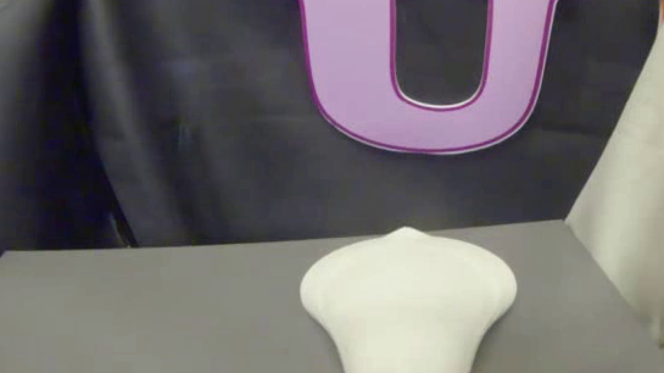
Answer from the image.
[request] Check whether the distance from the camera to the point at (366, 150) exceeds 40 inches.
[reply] no
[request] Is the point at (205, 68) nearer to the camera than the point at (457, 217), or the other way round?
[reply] the point at (205, 68)
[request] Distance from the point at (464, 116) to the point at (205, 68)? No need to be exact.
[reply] roughly 13 inches
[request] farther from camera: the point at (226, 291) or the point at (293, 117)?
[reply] the point at (293, 117)
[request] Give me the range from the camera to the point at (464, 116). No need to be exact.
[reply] roughly 18 inches
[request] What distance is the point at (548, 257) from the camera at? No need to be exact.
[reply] roughly 9 inches
